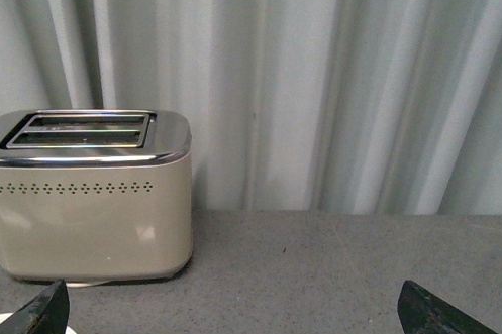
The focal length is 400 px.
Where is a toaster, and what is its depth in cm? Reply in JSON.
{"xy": [85, 190], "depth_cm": 43.0}
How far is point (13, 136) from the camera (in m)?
0.47
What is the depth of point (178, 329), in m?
0.45
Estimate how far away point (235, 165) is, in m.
0.66
